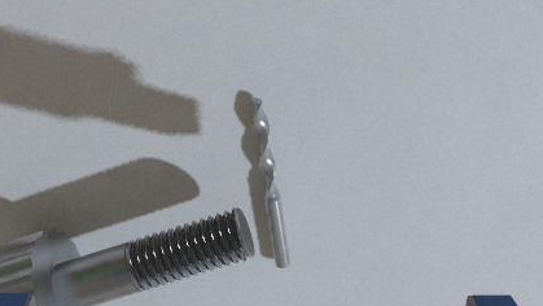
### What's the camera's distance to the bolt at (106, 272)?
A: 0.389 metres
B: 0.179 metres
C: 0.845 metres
B

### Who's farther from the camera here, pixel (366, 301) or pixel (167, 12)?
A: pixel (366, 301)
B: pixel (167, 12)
A

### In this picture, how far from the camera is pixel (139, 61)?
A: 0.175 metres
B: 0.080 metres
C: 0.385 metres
A

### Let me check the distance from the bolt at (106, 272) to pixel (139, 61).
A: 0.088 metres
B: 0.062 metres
B

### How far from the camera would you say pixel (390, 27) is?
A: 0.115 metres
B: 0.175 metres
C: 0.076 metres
B

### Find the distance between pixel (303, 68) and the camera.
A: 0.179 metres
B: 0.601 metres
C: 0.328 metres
A

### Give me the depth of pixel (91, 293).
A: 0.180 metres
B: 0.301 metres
A

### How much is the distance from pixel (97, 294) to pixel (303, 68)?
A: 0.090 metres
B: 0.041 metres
A

